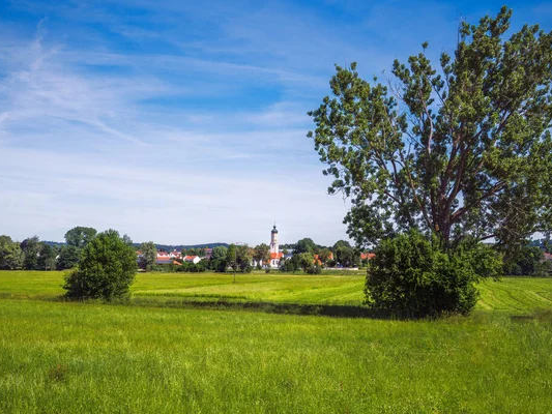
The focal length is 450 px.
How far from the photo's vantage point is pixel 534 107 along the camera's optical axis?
29476 mm

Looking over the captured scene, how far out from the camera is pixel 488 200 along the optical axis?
102 feet

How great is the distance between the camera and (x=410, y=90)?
3140cm

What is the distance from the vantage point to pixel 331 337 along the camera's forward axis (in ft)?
59.8

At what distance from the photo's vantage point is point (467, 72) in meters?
28.9

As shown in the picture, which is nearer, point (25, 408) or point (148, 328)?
point (25, 408)

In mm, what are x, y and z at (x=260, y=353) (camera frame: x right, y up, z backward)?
(-490, -4643, -14139)

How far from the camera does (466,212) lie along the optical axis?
32.1 meters

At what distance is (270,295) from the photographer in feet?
181

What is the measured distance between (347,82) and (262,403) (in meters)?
25.5

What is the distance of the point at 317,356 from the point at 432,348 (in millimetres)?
4933

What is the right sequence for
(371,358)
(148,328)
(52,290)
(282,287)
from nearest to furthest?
1. (371,358)
2. (148,328)
3. (52,290)
4. (282,287)

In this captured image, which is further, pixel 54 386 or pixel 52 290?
pixel 52 290

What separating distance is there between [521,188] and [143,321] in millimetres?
24507

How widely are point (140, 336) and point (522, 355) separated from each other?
45.6 feet

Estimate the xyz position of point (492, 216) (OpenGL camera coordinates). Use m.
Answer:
(15.07, -0.69, -30.89)

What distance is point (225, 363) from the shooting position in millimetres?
12531

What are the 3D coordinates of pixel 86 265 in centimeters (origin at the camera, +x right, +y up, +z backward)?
(-1614, -499, -3817)

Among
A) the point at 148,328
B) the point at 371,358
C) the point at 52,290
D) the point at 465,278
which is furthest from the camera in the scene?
the point at 52,290

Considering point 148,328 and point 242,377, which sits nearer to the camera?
point 242,377

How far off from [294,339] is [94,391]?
31.3 feet

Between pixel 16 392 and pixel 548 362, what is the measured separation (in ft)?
46.9

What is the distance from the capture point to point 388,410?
870 cm
